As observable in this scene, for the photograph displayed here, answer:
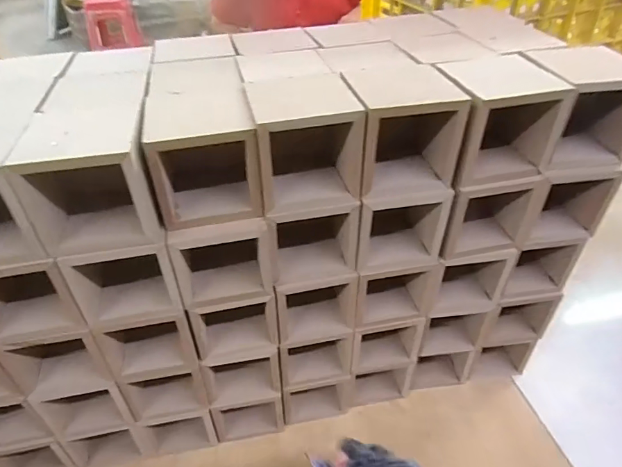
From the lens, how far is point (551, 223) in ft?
1.223

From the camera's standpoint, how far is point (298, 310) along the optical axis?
0.345 meters

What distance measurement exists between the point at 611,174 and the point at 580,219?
44 mm

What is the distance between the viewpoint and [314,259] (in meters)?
0.328

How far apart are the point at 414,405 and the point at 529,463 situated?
0.105 metres

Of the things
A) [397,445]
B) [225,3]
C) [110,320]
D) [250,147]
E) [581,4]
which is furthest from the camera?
[225,3]

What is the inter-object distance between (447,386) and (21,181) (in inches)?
16.10

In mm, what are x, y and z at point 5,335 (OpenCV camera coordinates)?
(-195, 65, 273)

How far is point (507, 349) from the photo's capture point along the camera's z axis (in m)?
0.466

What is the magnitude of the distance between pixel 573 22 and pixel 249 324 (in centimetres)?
59.1

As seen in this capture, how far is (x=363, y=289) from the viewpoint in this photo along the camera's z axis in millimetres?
327

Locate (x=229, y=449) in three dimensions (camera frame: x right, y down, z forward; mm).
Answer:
(-75, 197, 398)

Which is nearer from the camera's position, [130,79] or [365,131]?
[365,131]

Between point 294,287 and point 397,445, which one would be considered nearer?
point 294,287

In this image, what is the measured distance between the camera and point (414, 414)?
431 mm

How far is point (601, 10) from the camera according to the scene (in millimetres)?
613

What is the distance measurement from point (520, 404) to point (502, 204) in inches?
8.57

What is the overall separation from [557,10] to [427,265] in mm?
480

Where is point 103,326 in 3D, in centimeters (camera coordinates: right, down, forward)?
(-13.7, 6.2, 28.4)

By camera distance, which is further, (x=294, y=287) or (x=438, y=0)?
(x=438, y=0)

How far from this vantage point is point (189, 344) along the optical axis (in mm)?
315

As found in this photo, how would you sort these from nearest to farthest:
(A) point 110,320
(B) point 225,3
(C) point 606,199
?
(A) point 110,320 → (C) point 606,199 → (B) point 225,3

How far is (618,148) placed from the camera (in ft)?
1.014
